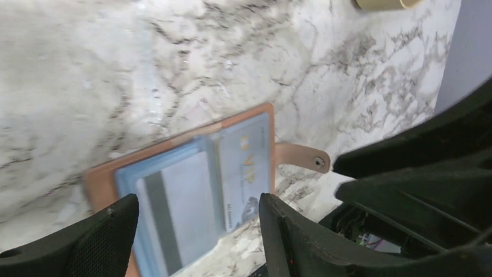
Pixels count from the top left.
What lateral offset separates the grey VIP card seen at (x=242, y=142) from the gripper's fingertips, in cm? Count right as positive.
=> 3.0
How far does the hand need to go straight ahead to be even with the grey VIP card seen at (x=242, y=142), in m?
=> 0.072
